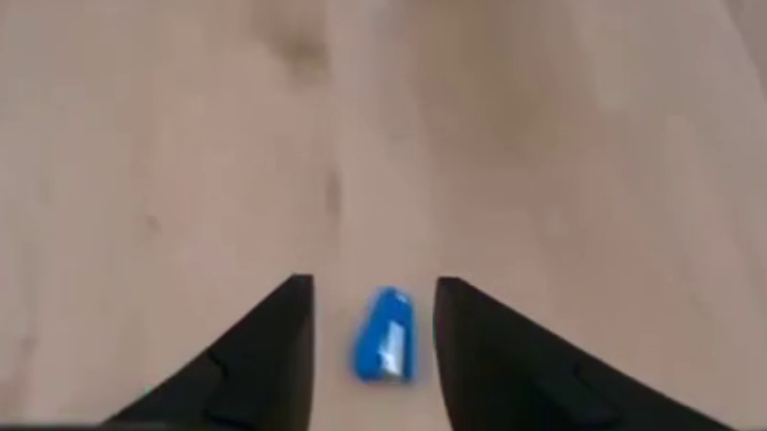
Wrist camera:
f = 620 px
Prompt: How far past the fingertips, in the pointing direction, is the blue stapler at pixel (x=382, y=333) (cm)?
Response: roughly 13.3 cm

